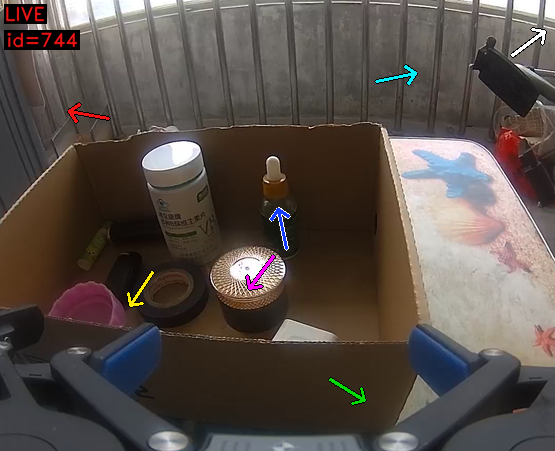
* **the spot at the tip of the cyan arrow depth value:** 1485 mm.
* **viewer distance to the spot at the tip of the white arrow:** 1208 mm.
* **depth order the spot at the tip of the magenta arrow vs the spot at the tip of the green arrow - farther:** The spot at the tip of the magenta arrow.
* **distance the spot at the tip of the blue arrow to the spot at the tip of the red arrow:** 1942 mm.
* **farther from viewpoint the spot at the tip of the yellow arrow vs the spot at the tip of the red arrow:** The spot at the tip of the red arrow.
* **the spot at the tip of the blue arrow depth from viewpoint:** 340 mm.
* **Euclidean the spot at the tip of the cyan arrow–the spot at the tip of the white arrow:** 637 mm.
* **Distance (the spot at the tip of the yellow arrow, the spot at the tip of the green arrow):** 232 mm.
